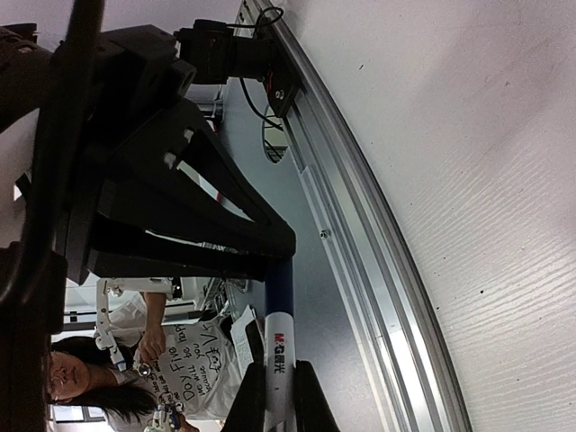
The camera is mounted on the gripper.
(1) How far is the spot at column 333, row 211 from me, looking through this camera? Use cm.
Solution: Around 33.0cm
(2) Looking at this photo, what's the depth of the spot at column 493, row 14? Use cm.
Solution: Around 14.5cm
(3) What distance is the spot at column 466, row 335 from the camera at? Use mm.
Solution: Around 192mm
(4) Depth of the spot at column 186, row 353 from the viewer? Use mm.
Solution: Around 949mm
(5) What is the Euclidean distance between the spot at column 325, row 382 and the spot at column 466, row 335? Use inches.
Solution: Around 8.9in
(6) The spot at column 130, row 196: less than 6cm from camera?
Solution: No
